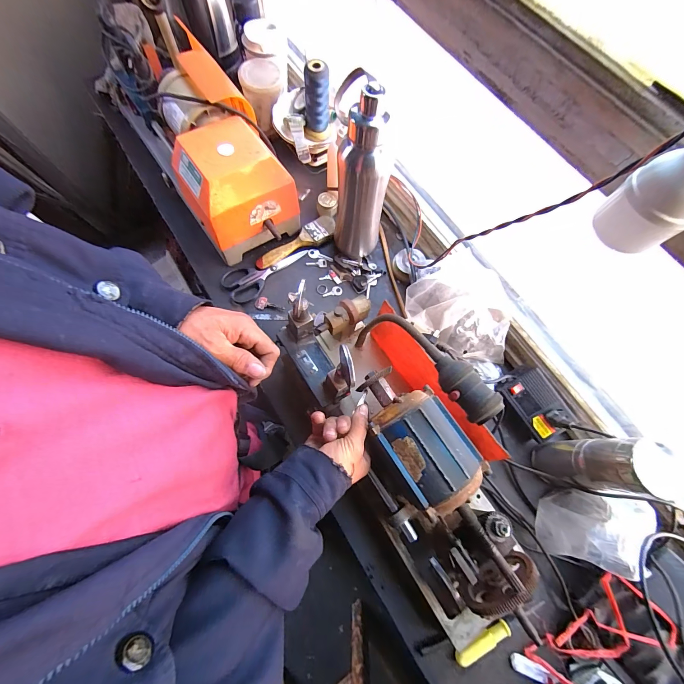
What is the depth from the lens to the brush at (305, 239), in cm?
61.4
